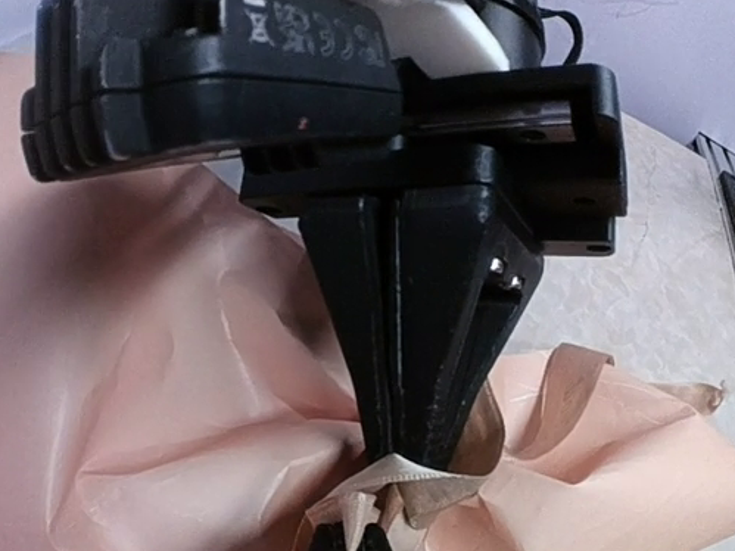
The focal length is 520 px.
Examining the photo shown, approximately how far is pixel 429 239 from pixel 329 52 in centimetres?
5.3

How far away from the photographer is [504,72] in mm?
105

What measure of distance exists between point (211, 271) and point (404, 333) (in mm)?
64

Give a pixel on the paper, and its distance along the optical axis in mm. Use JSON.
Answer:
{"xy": [44, 374], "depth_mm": 101}

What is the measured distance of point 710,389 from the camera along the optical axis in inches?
10.24

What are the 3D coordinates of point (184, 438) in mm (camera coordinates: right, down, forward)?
(-44, 40, 117)

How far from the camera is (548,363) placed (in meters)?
0.190

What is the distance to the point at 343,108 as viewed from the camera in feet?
0.221

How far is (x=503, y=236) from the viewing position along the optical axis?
0.378 ft

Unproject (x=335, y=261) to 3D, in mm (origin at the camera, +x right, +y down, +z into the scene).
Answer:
(-8, -3, 121)

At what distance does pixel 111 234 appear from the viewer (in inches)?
5.09

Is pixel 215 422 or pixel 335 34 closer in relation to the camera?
pixel 335 34

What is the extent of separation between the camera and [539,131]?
0.106 m

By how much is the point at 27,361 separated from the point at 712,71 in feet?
2.442

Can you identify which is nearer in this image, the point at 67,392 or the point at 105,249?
the point at 67,392

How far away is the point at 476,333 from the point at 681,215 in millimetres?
374

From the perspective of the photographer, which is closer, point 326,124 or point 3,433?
point 326,124

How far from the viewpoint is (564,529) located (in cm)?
12.7
